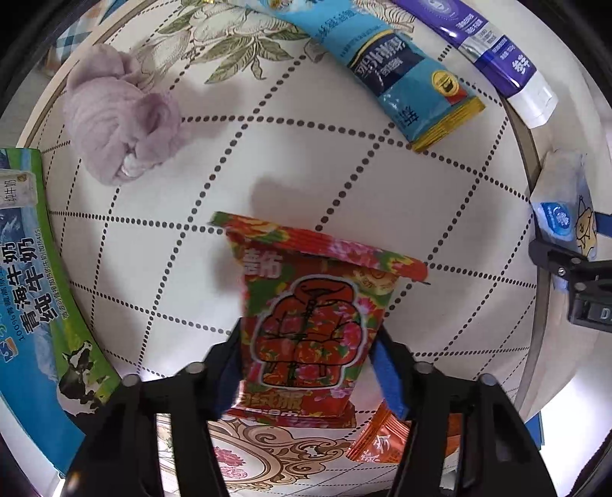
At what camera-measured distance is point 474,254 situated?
0.437 ft

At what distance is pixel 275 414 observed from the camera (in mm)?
114

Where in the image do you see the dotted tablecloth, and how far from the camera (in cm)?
(268,153), 11.8 cm

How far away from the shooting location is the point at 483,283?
0.138 m

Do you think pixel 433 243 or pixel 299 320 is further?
pixel 433 243

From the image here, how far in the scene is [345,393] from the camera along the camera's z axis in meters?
0.113

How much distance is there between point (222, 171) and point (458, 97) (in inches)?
5.22

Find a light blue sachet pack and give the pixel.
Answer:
(402,80)

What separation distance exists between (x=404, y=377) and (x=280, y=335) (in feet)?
0.183

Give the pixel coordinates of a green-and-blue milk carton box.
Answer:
[38, 287]

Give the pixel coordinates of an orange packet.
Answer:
[383, 440]

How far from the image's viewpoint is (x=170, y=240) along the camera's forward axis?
0.129m

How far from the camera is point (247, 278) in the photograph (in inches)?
3.66

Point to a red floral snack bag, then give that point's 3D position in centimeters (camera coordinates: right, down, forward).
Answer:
(314,329), at (0.3, 3.1, 10.0)

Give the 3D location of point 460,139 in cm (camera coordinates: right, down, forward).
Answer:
(9.7, -7.7, 11.1)

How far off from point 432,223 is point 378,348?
0.268ft

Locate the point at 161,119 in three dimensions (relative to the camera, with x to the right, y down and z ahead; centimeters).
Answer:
(-6.8, -6.5, 7.8)

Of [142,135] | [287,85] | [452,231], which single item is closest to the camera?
[142,135]

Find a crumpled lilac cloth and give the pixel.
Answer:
[122,115]

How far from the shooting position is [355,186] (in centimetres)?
12.3

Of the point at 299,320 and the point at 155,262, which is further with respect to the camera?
the point at 155,262

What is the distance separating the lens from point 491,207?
0.123 m

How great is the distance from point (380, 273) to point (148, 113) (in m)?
0.132
